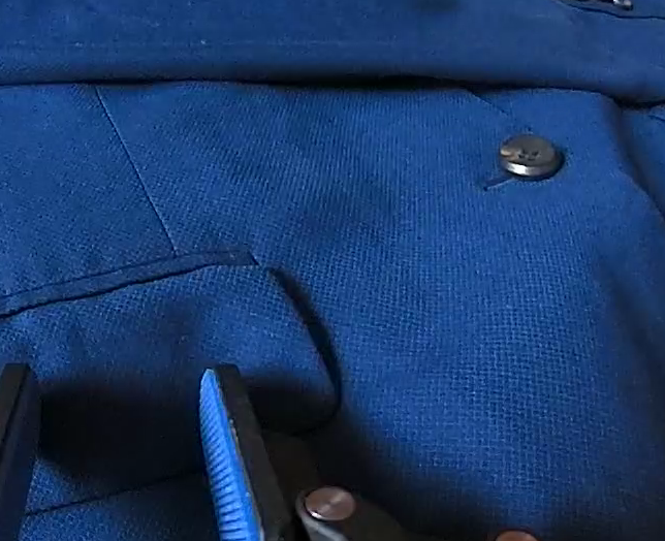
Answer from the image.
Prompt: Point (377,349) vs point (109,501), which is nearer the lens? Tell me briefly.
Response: Closer: point (109,501)

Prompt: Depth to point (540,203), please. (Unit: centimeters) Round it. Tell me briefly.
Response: I'd say 17 cm.

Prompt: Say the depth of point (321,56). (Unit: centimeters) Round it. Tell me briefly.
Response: That's 18 cm.

